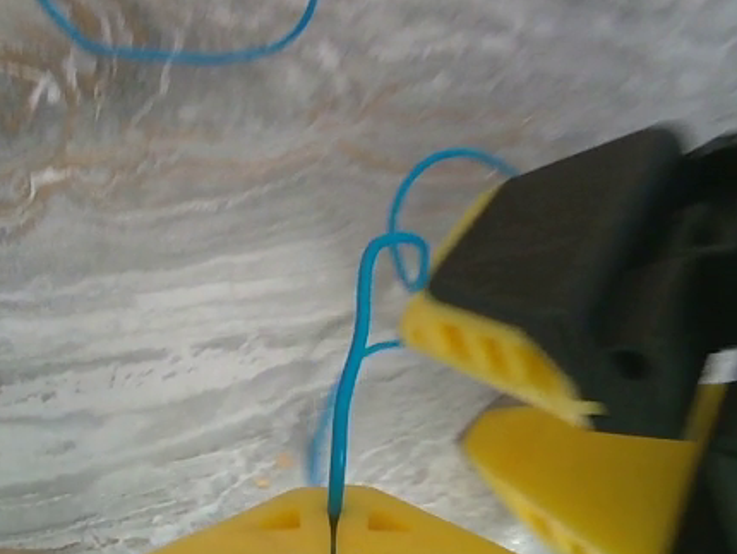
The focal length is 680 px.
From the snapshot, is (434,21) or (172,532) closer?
(172,532)

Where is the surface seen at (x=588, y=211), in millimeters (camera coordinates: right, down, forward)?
(38, -11, 120)

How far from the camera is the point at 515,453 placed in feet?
0.569

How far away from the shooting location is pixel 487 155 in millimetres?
208

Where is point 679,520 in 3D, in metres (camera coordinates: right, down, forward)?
(0.063, 0.049, 0.139)

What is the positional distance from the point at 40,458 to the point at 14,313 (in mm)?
34

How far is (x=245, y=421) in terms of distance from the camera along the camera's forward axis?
165mm

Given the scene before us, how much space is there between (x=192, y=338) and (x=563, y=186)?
9.3cm

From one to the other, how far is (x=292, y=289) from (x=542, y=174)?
2.77 inches

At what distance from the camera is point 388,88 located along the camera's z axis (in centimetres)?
20.0

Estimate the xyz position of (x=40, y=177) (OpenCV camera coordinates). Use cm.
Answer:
(-8.0, -2.4, 15.9)

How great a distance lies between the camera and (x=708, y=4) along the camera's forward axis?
10.18 inches

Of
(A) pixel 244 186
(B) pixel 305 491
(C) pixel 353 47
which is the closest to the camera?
(B) pixel 305 491

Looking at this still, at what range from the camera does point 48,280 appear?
155 mm

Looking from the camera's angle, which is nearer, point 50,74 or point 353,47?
point 50,74

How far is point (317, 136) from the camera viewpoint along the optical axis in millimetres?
188

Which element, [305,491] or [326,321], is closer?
[305,491]

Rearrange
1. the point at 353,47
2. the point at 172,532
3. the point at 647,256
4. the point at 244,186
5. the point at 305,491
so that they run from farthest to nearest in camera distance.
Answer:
the point at 353,47
the point at 244,186
the point at 172,532
the point at 647,256
the point at 305,491

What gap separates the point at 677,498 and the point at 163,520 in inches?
4.44

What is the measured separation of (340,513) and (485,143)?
0.150 meters

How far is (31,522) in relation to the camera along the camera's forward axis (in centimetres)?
14.4

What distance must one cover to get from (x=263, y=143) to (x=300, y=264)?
3.5cm

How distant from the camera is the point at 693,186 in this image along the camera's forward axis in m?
0.131
